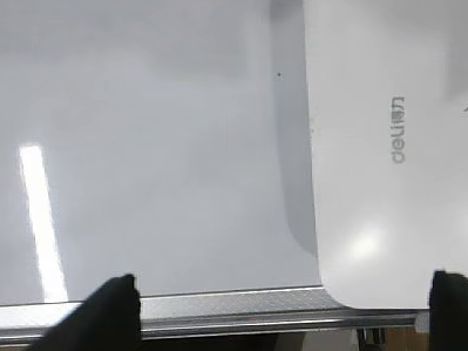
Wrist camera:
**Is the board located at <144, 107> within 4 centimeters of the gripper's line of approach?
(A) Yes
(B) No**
(B) No

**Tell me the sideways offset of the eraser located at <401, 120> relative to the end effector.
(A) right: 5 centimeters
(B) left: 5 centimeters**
(A) right: 5 centimeters

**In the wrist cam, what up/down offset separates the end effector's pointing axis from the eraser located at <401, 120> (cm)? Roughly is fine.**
Up: 1 centimeter

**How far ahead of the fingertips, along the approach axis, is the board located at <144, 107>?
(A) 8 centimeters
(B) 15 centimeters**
(B) 15 centimeters

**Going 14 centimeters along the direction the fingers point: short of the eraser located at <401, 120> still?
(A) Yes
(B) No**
(B) No

